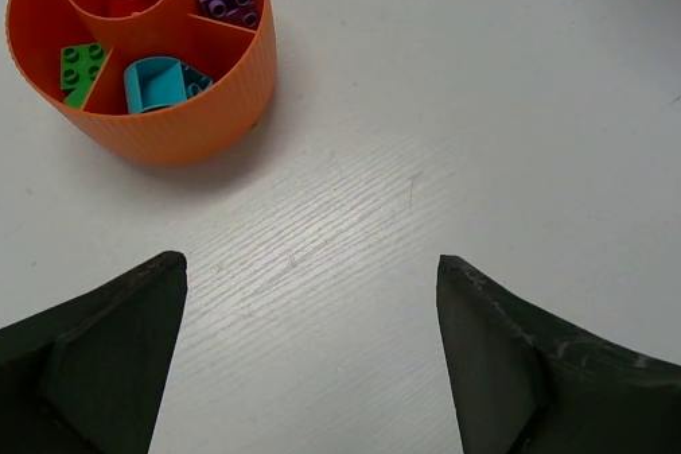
What lateral offset do the fingertips have to make up to be aligned with the orange tub at (55, 14)?
Options: 16.9cm to the left | 16.9cm to the right
16.9cm to the left
what is distance of the orange tub at (55, 14) to the camera
Options: 7.8cm | 33.2cm | 12.6cm | 20.5cm
33.2cm
